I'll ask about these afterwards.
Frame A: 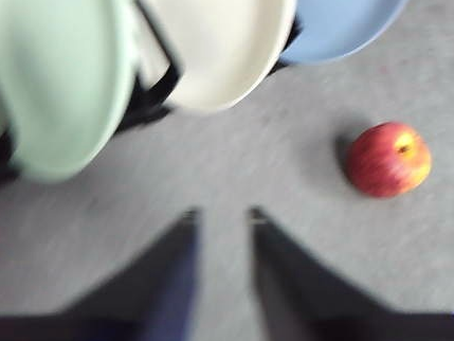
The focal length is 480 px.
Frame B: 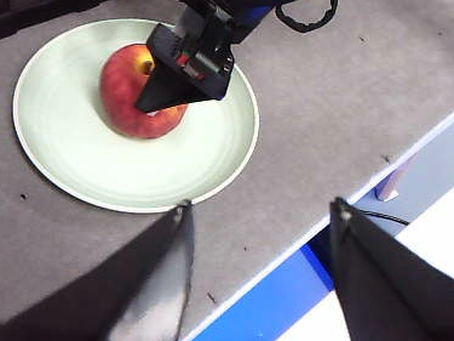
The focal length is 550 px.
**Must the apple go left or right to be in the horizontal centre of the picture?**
Right

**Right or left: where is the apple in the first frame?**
Right

